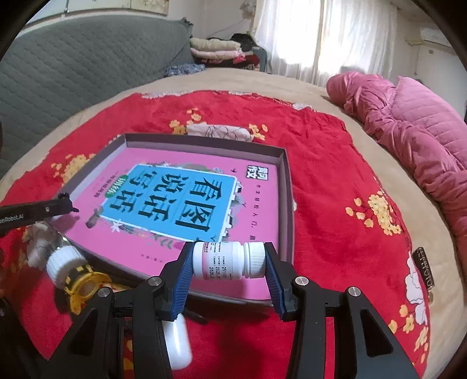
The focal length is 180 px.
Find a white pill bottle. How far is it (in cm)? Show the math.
Location: (229, 260)
Endpoints: (228, 241), (229, 280)
Apparent span = √((229 − 228)² + (280 − 241)²) = 39 px
Real span ≈ 2.4 cm
Depth = focal length × real span ÷ apparent span = 180 × 2.4 ÷ 39 = 11.1 cm
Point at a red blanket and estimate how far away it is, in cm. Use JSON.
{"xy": [335, 163], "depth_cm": 30.9}
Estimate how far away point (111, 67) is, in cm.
61.2
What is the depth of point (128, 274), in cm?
12.2
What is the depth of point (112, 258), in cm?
15.0
